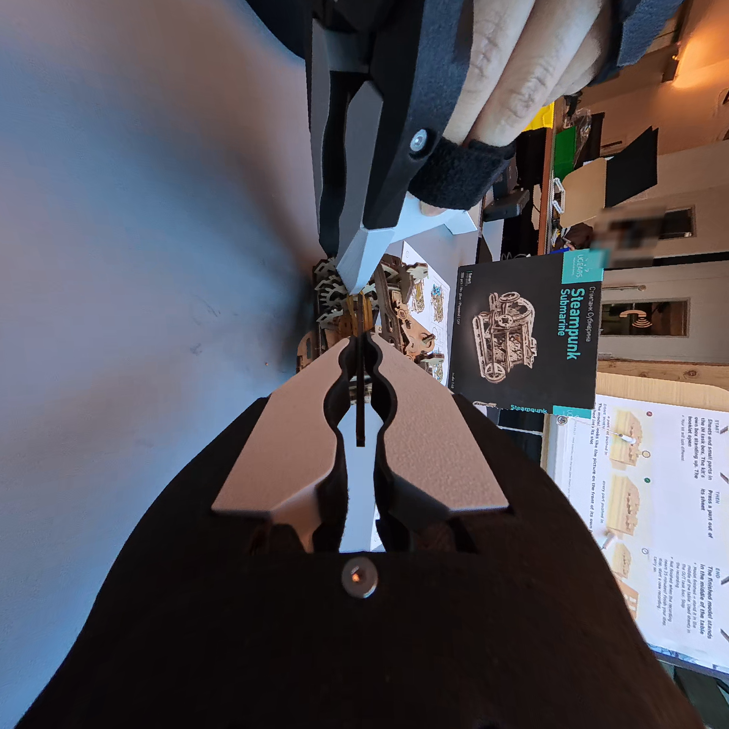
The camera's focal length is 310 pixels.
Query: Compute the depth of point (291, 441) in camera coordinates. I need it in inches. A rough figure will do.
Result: It's about 3 inches away.
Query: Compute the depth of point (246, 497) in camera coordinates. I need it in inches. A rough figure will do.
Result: It's about 3 inches away.
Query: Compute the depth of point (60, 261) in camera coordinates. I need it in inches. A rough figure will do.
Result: It's about 4 inches away.
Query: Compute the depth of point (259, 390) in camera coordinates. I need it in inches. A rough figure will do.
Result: It's about 7 inches away.
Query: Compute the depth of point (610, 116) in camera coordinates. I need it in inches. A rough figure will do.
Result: It's about 175 inches away.
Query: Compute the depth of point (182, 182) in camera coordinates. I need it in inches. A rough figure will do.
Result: It's about 5 inches away.
